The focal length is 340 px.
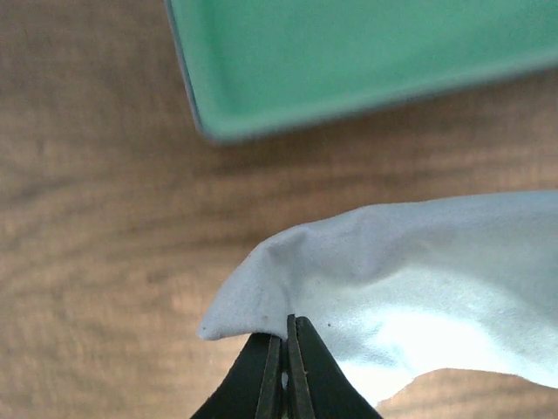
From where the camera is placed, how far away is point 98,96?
0.407 ft

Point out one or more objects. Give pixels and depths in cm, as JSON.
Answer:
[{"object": "case", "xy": [349, 61], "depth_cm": 12.6}]

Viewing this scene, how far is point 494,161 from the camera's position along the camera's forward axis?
5.28 inches

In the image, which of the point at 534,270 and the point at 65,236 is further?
the point at 65,236

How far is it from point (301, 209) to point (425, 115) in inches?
2.36

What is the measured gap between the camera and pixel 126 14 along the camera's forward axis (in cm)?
12.1

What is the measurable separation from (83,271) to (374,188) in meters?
0.12

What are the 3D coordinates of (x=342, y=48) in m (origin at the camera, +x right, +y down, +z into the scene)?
(0.022, -0.060, 0.125)

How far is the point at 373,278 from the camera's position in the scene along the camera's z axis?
0.09 meters

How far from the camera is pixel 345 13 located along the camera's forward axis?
0.405 ft

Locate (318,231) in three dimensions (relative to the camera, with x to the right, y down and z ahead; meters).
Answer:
(0.010, 0.005, 0.093)

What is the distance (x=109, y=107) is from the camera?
125 millimetres

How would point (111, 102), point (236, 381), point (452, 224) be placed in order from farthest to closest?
point (111, 102)
point (452, 224)
point (236, 381)

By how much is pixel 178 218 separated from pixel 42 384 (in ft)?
0.29

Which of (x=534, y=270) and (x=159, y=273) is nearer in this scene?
(x=534, y=270)

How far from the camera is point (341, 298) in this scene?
0.09 m

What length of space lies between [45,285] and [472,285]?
152mm

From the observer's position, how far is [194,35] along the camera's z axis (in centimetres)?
11.3
